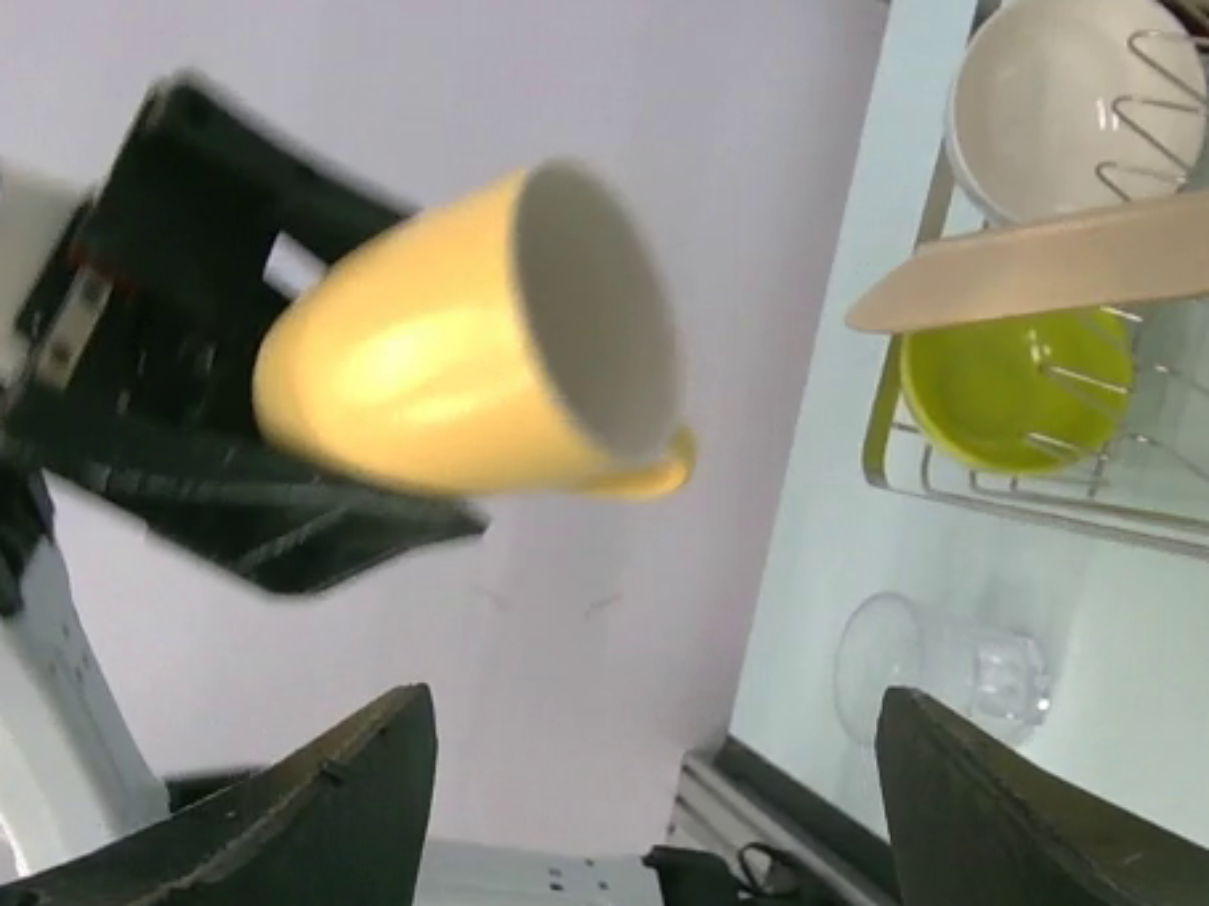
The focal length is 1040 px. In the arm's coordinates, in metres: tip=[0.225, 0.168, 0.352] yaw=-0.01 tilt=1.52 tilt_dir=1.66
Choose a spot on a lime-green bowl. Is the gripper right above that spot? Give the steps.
Lime-green bowl: pixel (987, 389)
Spot straight below the gripper: right of the image
Error right in the image ~ -0.163 m
Error up in the image ~ 0.294 m
Image right, in the arm's axes = (cos(yaw), sin(yaw)) = (cos(-0.01), sin(-0.01)) = (1.000, -0.010)
Image up, in the arm's axes = (-sin(yaw), cos(yaw)) = (0.010, 1.000)
Move = error right * image right + error up * image up = -0.163 * (1.000, -0.010) + 0.294 * (0.010, 1.000) = (-0.160, 0.296) m
Target = tip + move = (0.225, 0.168) + (-0.160, 0.296) = (0.065, 0.464) m
Length of the move = sqrt((-0.160)**2 + 0.296**2) = 0.336 m
Lined up (within 0.02 m)? 0.336 >= 0.02, so no
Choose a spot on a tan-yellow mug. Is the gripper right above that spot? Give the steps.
Tan-yellow mug: pixel (484, 349)
Spot straight below the gripper: right of the image
Error right in the image ~ -0.040 m
Error up in the image ~ 0.096 m
Image right, in the arm's axes = (cos(yaw), sin(yaw)) = (cos(-0.01), sin(-0.01)) = (1.000, -0.010)
Image up, in the arm's axes = (-sin(yaw), cos(yaw)) = (0.010, 1.000)
Move = error right * image right + error up * image up = -0.040 * (1.000, -0.010) + 0.096 * (0.010, 1.000) = (-0.039, 0.096) m
Target = tip + move = (0.225, 0.168) + (-0.039, 0.096) = (0.186, 0.264) m
Length of the move = sqrt((-0.039)**2 + 0.096**2) = 0.104 m
Lined up (within 0.02 m)? 0.104 >= 0.02, so no
